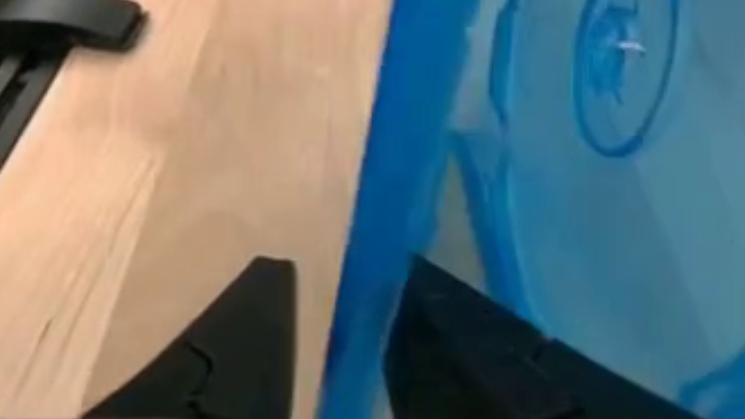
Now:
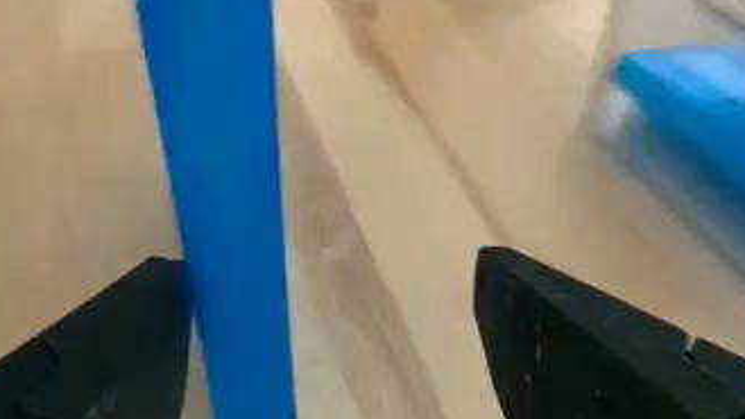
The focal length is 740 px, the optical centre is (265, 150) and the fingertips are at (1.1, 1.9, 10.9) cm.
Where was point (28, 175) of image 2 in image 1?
[297, 102]
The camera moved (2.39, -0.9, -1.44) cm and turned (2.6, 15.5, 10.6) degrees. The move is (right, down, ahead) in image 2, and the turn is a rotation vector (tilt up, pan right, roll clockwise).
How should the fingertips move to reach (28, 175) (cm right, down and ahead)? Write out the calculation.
Same point in image 1: (297, 102)
Lens distortion: small
Corrected for the turn = (297, 102) rotated by (-2.6, -15.5, -10.6) degrees = (89, 149)
Disparity in x = 89 - 28 = 61 px
Pixels from centre = 89 - 265 = -176 px
Depth = (focal length * move right - pixels from centre * move ahead) / disparity = (740 * 2.39 - (-176) * (-1.44)) / 61 = (1768.6 - 253.44) / 61 = 1515.16 / 61 = 24.8 cm
Right of the camera = (x - centre x) * depth / focal length = (28 - 265) * 24.8 / 740 = -7.9 cm
Down from the camera = (y - centre y) * depth / focal length = (175 - 150) * 24.8 / 740 = 0.8 cm
Offset = (right, down, depth) - fingertips = (-7.9, 0.8, 24.8) - (1.1, 1.9, 10.9) = (-9.0, -1.1, 13.9) cm
Would the fingertips close on that exact spot? no
